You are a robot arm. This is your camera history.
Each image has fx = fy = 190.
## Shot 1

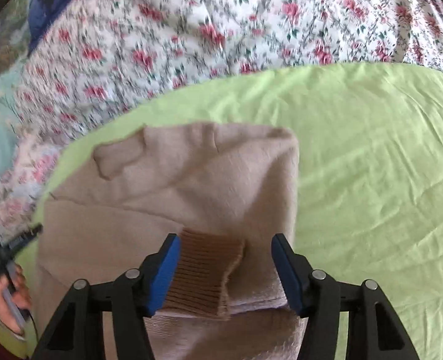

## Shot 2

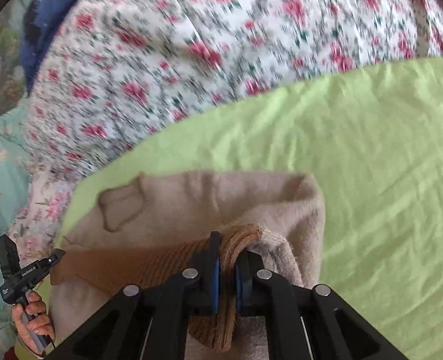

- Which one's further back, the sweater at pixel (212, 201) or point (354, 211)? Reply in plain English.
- Farther: the sweater at pixel (212, 201)
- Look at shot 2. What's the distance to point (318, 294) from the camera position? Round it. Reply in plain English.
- I'd say 6 centimetres.
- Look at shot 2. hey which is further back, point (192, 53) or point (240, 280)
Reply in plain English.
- Probably point (192, 53).
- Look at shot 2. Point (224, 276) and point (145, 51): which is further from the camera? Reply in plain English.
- Point (145, 51) is further.
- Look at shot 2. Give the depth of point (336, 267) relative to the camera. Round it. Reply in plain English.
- Estimated at 11 centimetres.
